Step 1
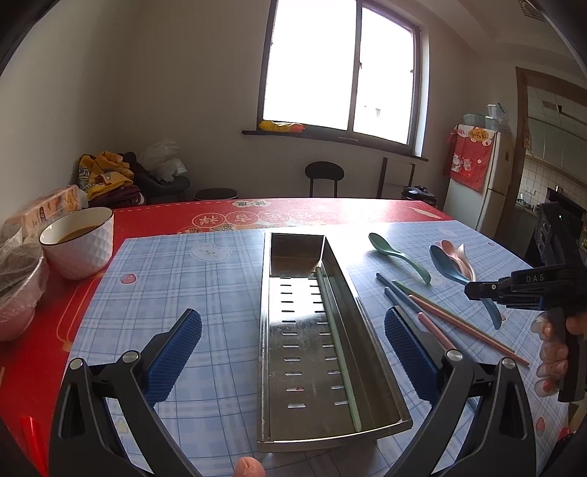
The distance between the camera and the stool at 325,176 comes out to 134 centimetres.
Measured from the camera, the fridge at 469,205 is 147 centimetres away.
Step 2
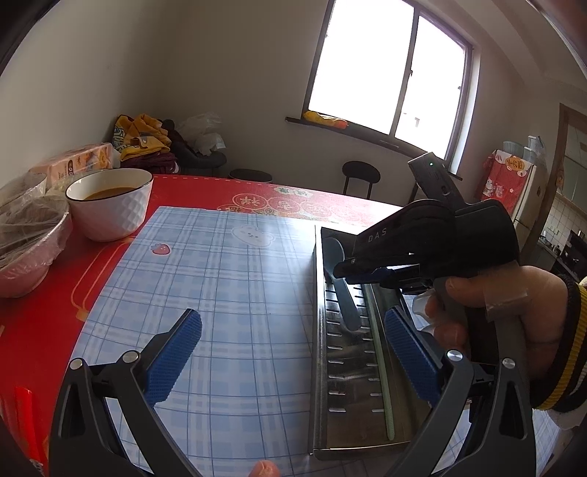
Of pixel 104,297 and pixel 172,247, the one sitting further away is pixel 172,247.
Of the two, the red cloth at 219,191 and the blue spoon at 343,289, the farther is the red cloth.
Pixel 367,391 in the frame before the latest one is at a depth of 15 centimetres.
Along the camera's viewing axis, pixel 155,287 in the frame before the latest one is 25 centimetres out.
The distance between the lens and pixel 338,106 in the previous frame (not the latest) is 137 centimetres.
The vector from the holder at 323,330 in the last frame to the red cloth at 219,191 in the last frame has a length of 40 centimetres.
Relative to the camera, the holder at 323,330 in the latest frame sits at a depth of 16 centimetres.
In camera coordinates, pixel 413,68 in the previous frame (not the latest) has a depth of 135 centimetres.
